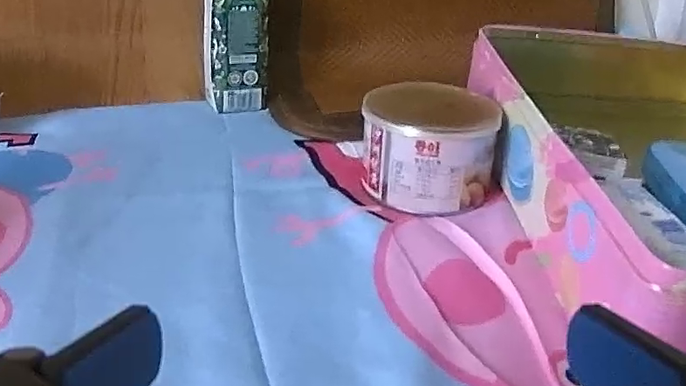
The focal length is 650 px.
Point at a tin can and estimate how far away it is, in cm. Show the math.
Position in the image: (432, 137)
Edges: (365, 148), (494, 148)
Apparent span = 494 − 365 = 129 px
True span ≈ 7.6 cm
Distance = focal length × true span / apparent span = 650 × 7.6 / 129 = 38.3 cm
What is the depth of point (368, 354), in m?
0.28
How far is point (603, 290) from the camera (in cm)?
27.1
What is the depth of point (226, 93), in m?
0.52
